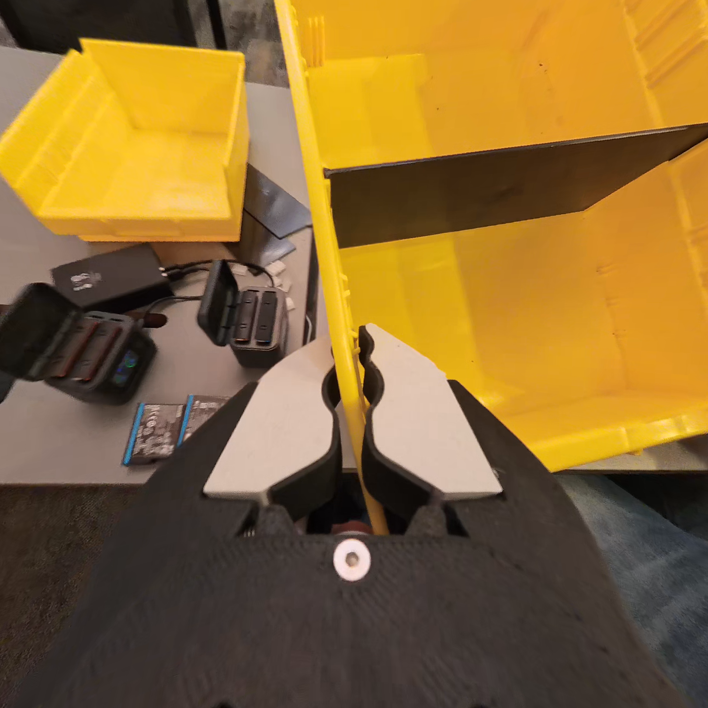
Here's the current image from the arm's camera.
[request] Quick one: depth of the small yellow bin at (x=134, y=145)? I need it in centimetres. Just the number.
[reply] 46.9
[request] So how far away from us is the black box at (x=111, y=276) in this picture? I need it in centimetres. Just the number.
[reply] 32.3
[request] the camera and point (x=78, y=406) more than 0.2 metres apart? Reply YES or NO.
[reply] YES.
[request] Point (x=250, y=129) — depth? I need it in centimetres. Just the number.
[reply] 52.3
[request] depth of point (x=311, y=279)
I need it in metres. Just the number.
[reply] 0.393
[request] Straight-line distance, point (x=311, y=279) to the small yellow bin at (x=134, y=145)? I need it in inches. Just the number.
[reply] 14.9
